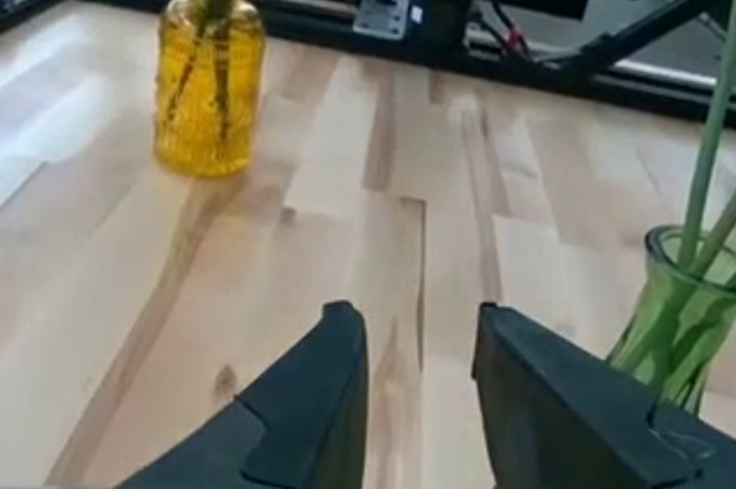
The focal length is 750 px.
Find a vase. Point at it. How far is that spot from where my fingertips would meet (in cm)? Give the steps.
Where the fingertips would meet: pixel (428, 335), depth ≈ 11.0 cm
Vase: pixel (211, 33), depth ≈ 43.6 cm
Forward = object depth − fingertip depth = 43.6 − 11.0 = 32.6 cm
Right of the fingertips ≈ -9.7 cm
Down from the fingertips ≈ -11.9 cm
Total distance = √(forward² + right² + down²) = √(32.6² + (-9.7)² + (-11.9)²) = 36.0 cm
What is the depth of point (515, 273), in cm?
43.1
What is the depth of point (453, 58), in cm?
73.1
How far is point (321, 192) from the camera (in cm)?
47.3
